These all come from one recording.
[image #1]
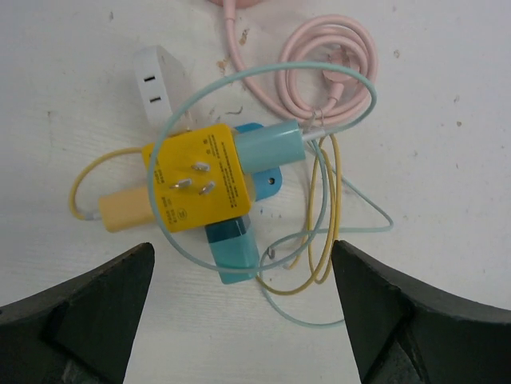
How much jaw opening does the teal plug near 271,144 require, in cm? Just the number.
2.7
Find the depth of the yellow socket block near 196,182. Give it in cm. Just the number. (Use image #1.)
19.8
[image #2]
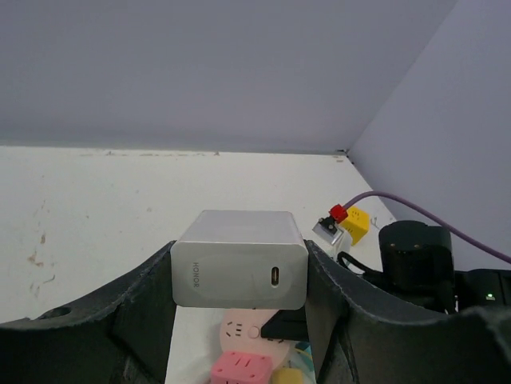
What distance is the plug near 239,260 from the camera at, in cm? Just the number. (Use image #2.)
12.0
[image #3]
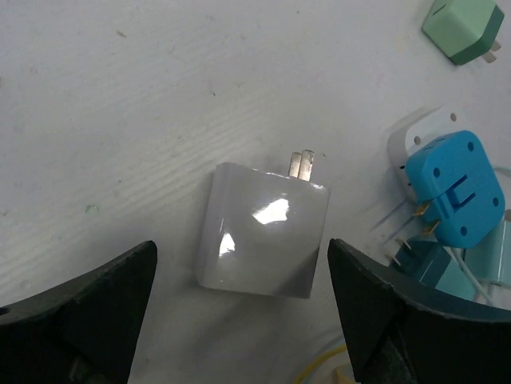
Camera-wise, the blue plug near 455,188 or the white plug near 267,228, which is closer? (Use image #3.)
white plug
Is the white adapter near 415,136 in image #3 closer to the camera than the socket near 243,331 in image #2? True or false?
True.
